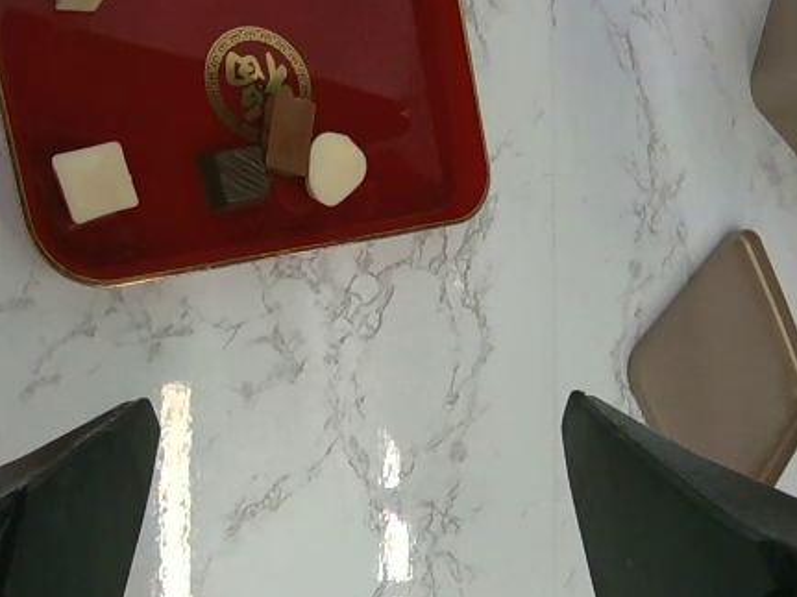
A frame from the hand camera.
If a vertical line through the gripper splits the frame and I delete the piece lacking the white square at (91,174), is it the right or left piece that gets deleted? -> Right.
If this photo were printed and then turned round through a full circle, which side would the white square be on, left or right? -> Left.
